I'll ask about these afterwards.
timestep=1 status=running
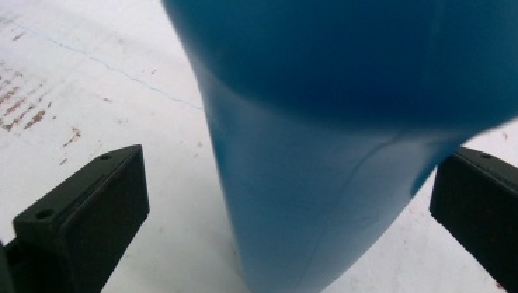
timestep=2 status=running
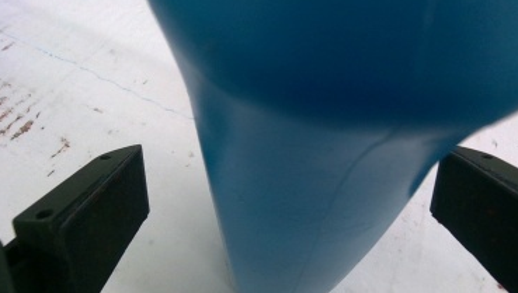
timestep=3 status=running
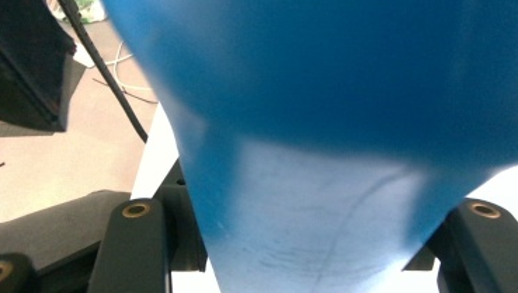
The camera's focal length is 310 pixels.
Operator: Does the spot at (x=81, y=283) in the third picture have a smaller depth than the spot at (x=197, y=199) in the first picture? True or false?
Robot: True.
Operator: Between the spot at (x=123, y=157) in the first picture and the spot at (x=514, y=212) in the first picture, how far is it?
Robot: 10 centimeters.
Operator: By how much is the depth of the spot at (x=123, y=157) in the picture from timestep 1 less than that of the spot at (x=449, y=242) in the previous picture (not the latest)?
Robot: 9 centimeters.
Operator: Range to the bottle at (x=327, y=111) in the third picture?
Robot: 4 centimeters.
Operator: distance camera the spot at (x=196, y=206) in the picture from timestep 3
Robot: 7 centimeters.
